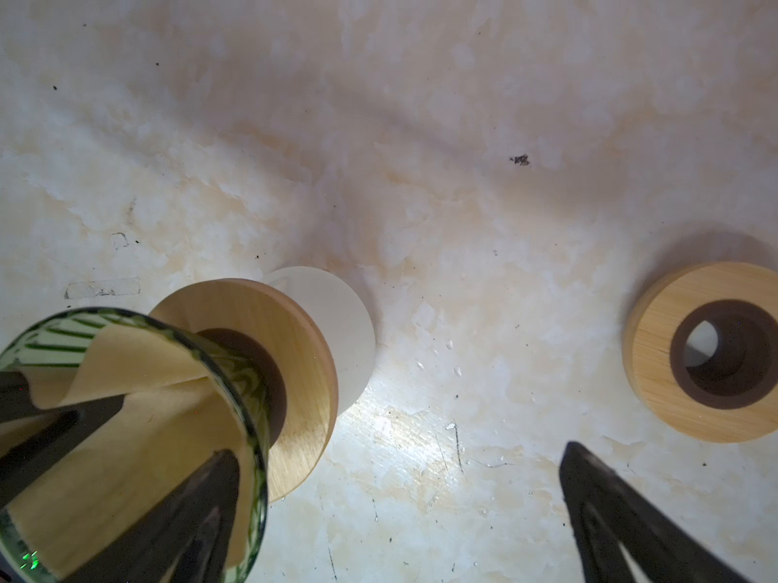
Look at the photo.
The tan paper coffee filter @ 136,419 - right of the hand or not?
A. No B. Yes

A

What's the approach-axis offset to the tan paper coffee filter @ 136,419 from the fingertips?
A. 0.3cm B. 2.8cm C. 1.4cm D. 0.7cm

B

